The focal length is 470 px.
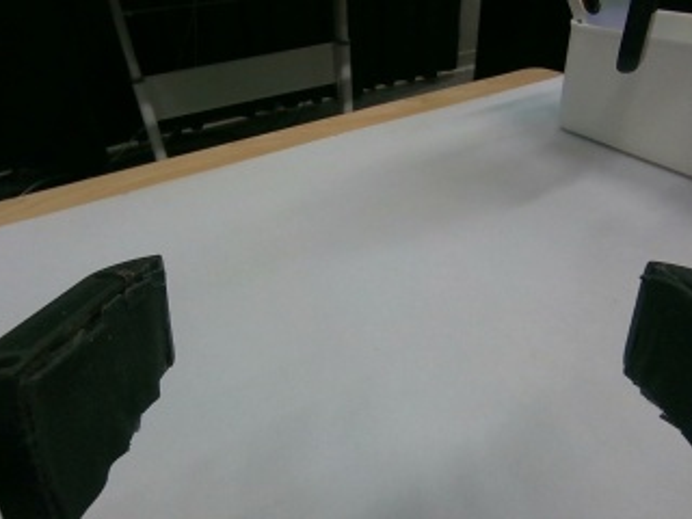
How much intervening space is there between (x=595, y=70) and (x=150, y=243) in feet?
1.254

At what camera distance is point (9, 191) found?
1.738m

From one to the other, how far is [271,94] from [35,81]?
2.467ft

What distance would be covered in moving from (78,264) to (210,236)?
0.086 metres

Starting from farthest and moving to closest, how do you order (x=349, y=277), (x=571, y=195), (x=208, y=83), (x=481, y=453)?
(x=208, y=83)
(x=571, y=195)
(x=349, y=277)
(x=481, y=453)

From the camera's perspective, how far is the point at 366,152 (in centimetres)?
43.0

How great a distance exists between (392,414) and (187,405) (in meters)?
0.094

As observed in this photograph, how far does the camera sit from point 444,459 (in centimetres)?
18.8

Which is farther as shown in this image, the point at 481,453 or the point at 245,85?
the point at 245,85

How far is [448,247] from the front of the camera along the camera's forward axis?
0.304m

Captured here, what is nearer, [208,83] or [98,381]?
[98,381]

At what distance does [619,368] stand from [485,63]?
149.2cm

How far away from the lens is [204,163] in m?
0.476

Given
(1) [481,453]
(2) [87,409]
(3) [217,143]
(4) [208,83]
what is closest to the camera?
(2) [87,409]

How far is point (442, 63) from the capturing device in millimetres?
2616

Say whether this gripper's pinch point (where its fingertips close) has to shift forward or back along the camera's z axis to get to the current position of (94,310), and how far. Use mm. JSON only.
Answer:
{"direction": "back", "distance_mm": 44}

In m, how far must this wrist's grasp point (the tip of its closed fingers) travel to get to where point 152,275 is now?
0.055

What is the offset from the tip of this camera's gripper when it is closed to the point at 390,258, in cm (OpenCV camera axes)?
(1.7, -0.8, 18.6)

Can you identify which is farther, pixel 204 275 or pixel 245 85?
pixel 245 85

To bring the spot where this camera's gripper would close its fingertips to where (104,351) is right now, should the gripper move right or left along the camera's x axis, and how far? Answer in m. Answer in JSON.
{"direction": "left", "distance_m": 0.047}

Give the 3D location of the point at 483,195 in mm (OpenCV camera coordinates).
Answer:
(105, -49, 357)

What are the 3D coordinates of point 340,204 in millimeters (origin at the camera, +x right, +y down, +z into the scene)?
(-4, -42, 357)

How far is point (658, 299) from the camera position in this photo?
80 mm

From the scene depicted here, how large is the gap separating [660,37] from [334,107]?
198.4 centimetres

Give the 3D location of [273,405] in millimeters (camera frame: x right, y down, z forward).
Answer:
(-33, 67, 214)

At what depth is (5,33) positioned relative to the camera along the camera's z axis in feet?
4.566

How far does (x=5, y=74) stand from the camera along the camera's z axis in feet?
4.820
